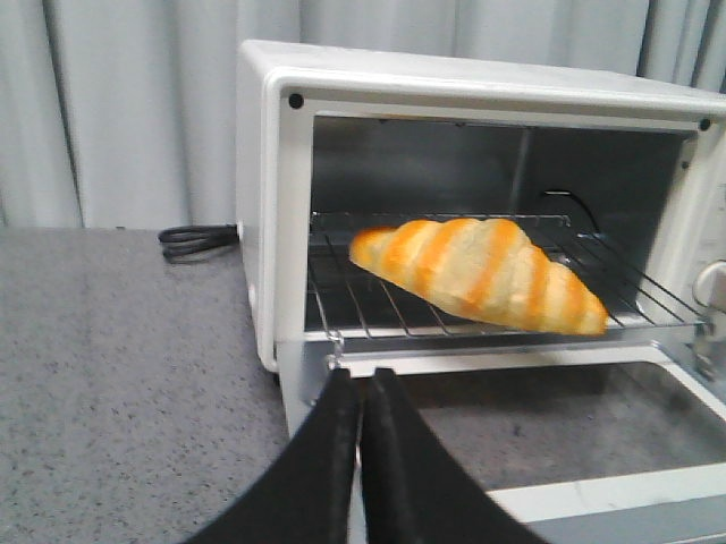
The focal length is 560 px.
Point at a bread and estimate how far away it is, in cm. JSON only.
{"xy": [478, 269], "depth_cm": 30.5}
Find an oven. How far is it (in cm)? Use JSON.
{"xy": [593, 433], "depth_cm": 35.2}
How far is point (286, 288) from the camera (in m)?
0.328
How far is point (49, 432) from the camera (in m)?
0.324
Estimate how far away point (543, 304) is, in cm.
30.2
